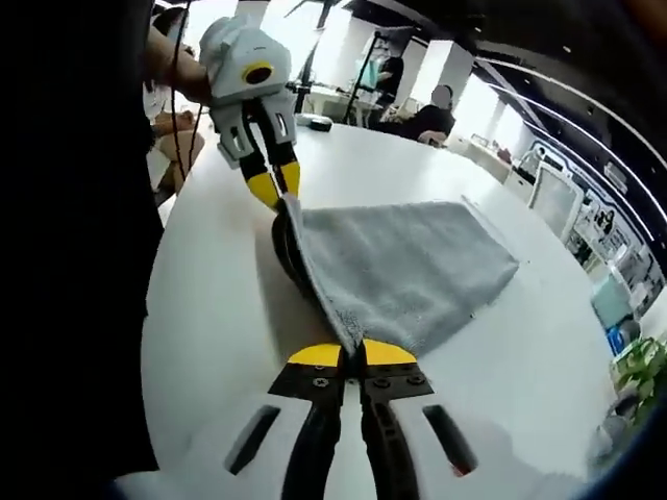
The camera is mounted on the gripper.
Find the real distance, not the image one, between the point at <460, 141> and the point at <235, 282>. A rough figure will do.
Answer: Approximately 354 centimetres
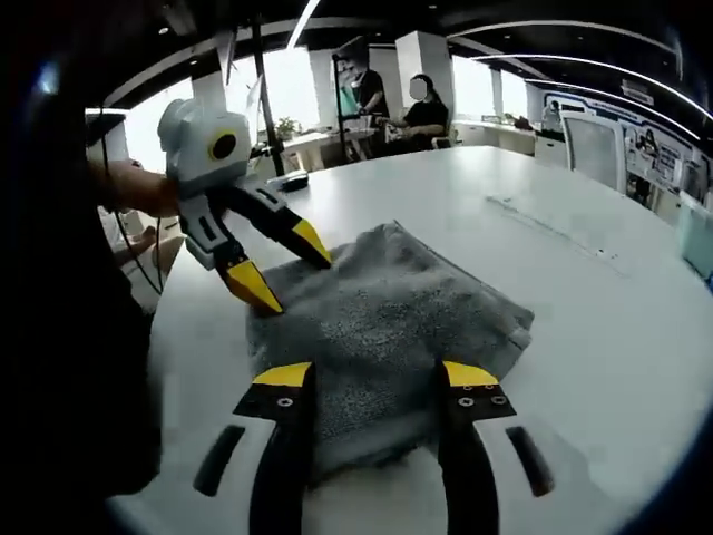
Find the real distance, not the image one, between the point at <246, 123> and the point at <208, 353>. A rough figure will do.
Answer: Approximately 21 centimetres
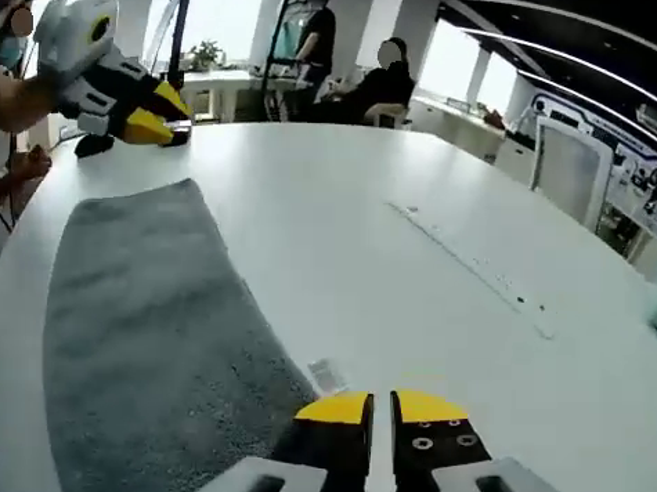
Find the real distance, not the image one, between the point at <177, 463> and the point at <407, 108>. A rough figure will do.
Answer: Approximately 239 centimetres
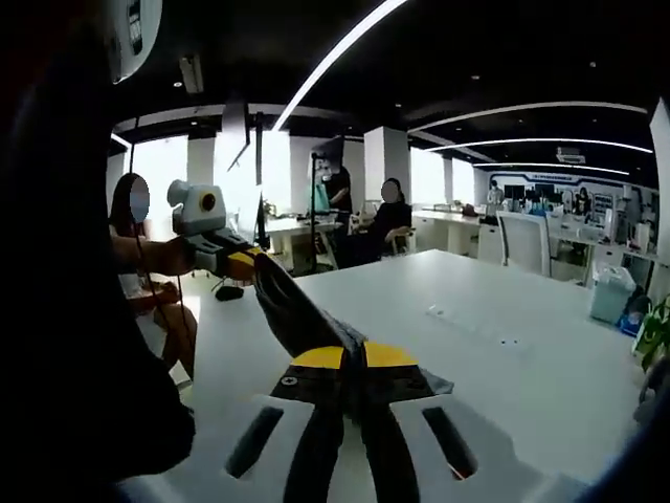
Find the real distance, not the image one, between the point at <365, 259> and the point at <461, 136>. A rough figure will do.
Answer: Approximately 445 centimetres
